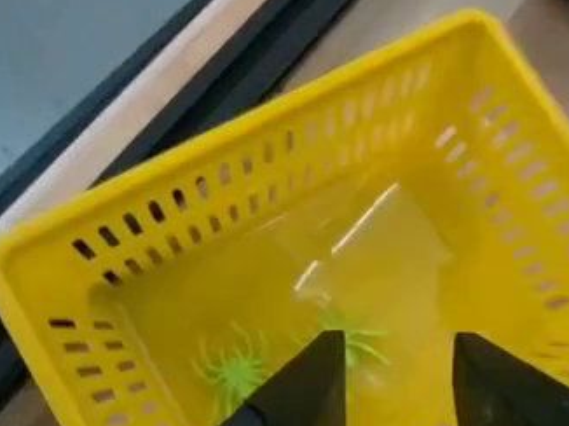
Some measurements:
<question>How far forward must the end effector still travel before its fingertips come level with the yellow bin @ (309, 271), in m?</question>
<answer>Estimated 0.086m.</answer>
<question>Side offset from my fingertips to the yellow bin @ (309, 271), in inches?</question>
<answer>Estimate: 1.0in left.</answer>
